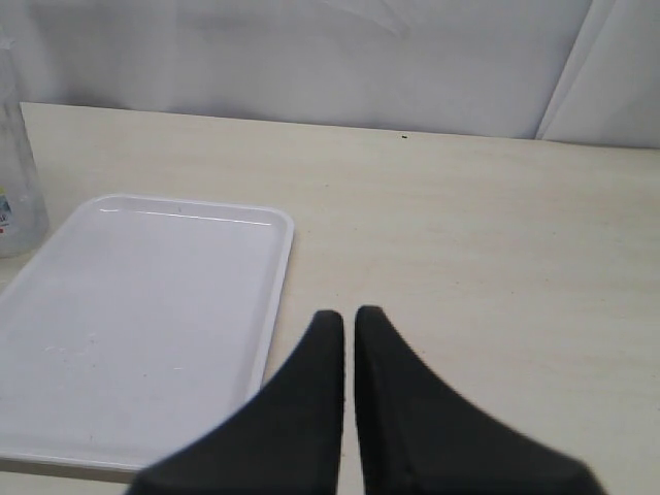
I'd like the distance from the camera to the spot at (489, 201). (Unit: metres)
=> 0.545
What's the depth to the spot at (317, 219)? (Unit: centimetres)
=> 49.1
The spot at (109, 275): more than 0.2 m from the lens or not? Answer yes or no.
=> yes
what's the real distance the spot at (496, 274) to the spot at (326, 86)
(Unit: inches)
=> 13.6
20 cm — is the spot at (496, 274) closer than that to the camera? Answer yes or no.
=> no
